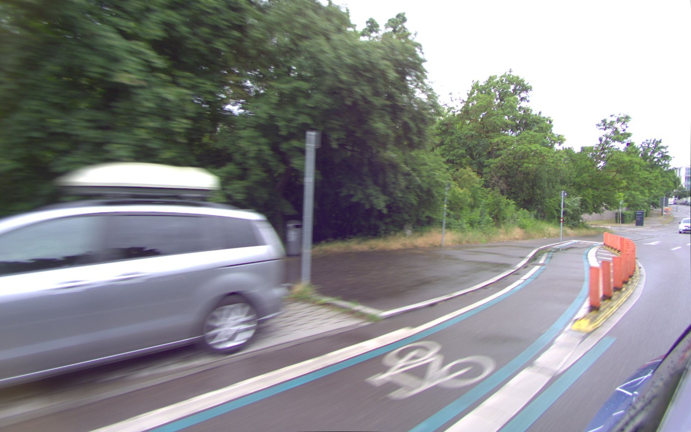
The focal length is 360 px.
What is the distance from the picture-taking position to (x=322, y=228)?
16.1 metres

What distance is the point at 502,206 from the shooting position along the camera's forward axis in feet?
67.4

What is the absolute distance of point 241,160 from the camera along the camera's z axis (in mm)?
9445

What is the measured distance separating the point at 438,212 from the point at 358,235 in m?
3.56

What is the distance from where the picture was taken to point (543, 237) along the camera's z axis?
22296mm

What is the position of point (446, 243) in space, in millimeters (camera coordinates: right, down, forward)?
(4746, 1345, 16024)

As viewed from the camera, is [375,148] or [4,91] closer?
[4,91]

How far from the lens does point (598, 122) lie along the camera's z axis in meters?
32.7

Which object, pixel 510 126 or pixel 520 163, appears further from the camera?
pixel 510 126

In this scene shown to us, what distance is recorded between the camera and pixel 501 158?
109ft

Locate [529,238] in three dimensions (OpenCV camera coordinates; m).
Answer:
(11.28, 1.52, 21.39)

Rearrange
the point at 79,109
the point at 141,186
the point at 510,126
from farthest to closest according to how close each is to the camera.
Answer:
the point at 510,126 → the point at 79,109 → the point at 141,186

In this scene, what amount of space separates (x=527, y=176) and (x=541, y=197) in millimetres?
2020

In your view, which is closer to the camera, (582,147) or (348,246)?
(348,246)

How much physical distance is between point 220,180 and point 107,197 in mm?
5402

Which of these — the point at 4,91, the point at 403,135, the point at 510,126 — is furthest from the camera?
the point at 510,126

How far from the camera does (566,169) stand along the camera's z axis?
98.2 ft

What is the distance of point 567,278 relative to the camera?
27.7 feet

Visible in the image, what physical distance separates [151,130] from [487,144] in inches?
1249

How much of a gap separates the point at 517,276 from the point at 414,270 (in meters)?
2.43

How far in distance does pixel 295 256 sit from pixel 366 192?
306 cm

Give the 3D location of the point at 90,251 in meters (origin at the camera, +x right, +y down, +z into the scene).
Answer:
(-2.23, 0.34, 3.18)

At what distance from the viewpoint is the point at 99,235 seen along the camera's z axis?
3.25 m
